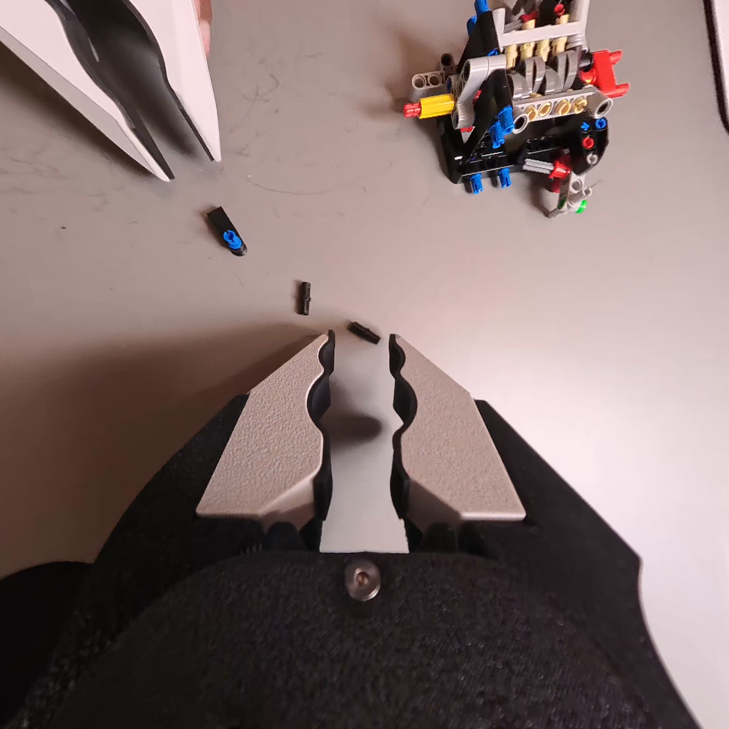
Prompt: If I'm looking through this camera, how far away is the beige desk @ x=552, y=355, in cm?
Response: 17.5 cm

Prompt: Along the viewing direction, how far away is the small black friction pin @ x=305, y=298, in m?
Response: 0.153 m

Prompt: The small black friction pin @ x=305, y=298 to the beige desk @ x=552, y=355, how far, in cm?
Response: 14.1 cm

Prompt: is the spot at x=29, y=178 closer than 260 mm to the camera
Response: yes

